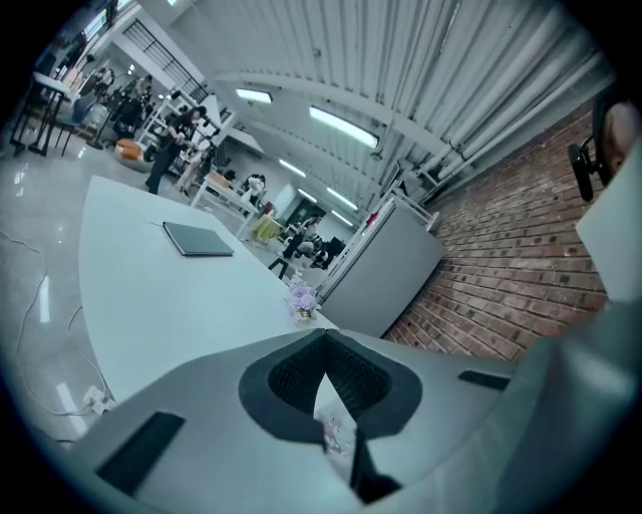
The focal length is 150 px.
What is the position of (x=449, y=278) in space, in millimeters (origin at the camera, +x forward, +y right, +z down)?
(823, 834, 157)

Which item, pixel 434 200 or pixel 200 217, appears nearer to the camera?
pixel 200 217

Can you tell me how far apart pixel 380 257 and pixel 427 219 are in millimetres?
1038

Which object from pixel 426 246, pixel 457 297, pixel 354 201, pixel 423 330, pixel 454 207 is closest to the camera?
pixel 457 297

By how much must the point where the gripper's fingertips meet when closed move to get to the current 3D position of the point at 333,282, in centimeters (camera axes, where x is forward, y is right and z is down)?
(90.8, 6.4, 13.6)

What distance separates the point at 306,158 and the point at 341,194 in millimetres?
1570

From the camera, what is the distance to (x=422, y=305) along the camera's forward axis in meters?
0.917

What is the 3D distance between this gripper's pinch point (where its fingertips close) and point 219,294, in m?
0.334

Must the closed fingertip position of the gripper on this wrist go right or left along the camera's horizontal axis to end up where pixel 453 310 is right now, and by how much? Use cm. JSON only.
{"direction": "right", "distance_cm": 69.2}

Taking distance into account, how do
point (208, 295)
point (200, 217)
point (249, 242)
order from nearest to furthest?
point (208, 295) < point (200, 217) < point (249, 242)

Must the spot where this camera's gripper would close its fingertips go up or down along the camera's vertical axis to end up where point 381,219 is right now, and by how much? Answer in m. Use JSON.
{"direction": "up", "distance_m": 0.296}

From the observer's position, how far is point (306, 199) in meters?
4.477

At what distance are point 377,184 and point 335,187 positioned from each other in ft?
5.220

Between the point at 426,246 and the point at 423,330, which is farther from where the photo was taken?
the point at 426,246

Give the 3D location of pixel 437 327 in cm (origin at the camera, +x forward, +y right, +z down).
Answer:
(66.5, 62.6, 39.9)

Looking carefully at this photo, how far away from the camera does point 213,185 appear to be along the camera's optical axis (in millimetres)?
1491

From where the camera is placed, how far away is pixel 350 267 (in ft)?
3.338

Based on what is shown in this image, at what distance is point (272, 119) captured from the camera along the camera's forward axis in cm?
325.0

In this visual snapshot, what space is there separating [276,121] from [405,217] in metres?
4.460

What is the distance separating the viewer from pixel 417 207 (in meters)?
1.472

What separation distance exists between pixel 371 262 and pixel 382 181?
9.698ft

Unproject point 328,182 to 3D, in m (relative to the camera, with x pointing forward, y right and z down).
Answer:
(4.605, 0.177, -2.338)

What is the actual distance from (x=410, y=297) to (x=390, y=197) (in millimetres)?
1158

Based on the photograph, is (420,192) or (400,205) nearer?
(400,205)

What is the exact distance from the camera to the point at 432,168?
59.88 inches

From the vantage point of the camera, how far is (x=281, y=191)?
440.1 cm

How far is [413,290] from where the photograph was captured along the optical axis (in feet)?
3.168
